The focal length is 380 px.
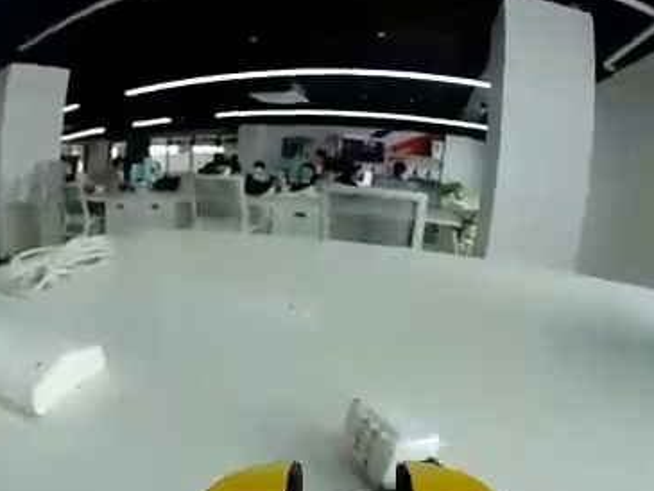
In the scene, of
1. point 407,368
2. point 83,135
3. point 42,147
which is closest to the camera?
point 407,368

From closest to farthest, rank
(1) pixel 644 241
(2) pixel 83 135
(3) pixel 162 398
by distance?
(3) pixel 162 398 < (1) pixel 644 241 < (2) pixel 83 135

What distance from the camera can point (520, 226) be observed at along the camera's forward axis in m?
2.130

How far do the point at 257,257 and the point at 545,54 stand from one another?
2311 millimetres

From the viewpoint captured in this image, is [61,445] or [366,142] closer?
[61,445]

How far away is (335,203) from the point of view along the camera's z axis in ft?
5.369

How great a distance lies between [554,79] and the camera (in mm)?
1939

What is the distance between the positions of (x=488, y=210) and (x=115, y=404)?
95.00 inches

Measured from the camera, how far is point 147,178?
4.183 meters

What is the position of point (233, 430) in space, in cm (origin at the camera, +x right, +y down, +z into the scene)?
(-6.4, 12.2, 22.7)

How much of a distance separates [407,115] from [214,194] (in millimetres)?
2992

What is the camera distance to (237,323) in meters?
0.416

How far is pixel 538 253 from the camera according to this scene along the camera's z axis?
6.895 feet

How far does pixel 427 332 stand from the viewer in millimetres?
426

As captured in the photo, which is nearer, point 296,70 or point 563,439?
point 563,439

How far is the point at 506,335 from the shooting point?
422 millimetres

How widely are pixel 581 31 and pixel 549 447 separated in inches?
107.96

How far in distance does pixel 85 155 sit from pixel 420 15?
4636mm

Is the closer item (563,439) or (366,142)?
(563,439)

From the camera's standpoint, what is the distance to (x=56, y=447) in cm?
17.8

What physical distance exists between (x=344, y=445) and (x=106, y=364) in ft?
0.749

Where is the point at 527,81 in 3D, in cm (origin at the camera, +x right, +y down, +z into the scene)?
(122.6, -108.7, 200.9)

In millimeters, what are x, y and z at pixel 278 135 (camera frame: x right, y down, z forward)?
(-648, -1481, 4917)
